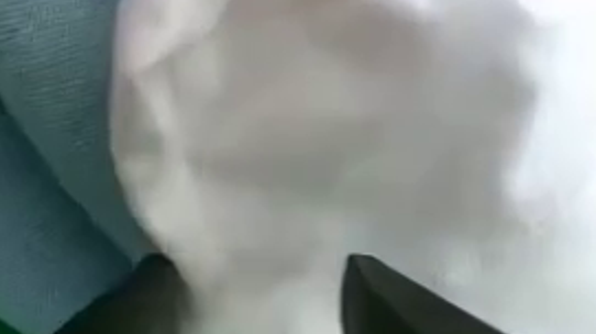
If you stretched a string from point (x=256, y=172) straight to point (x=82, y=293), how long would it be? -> Roughly 4.7 cm.
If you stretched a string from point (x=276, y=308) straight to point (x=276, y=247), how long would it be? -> Roughly 1.1 cm.
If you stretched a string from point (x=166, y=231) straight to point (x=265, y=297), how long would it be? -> Roughly 2.3 cm.
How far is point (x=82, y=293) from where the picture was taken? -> Roughly 12.9 cm.
